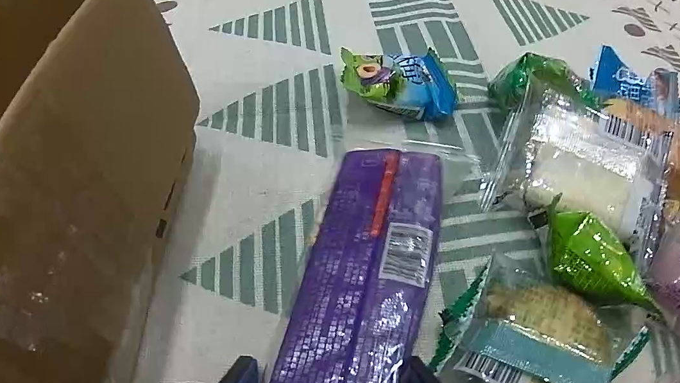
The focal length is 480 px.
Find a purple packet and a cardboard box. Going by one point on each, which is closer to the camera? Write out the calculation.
Purple packet: at (365, 292), depth ~ 14.6 cm
Cardboard box: at (34, 183), depth ~ 9.4 cm
Comparison: 9.4 < 14.6
Closer: cardboard box
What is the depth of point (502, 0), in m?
0.27
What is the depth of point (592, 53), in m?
0.24
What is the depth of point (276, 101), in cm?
22.2
